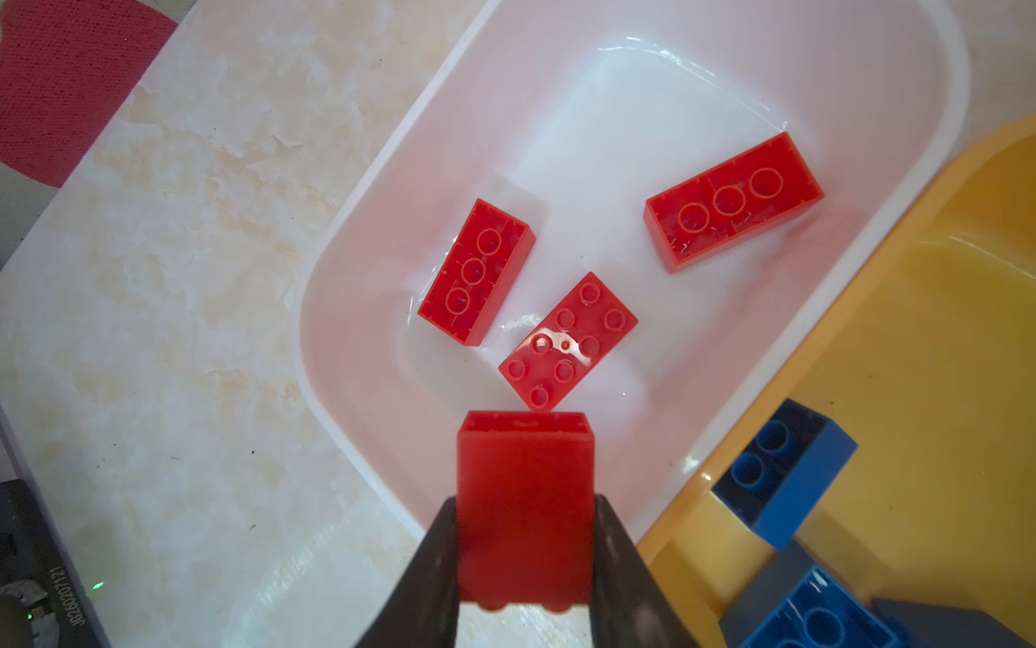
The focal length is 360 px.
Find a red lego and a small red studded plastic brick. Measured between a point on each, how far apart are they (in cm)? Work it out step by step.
Red lego: at (588, 322), depth ≈ 17.0 cm
Small red studded plastic brick: at (750, 194), depth ≈ 15.8 cm
Offset across the image ≈ 8.6 cm
Depth offset = 17.0 − 15.8 = 1.2 cm
Total distance = √(offset across the image² + depth offset²) = √(8.6² + 1.2²) = 8.7 cm
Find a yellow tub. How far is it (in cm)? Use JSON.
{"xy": [915, 363], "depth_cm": 15.6}
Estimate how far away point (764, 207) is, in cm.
15.6
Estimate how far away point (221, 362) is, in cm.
24.5
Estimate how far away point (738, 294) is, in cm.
16.9
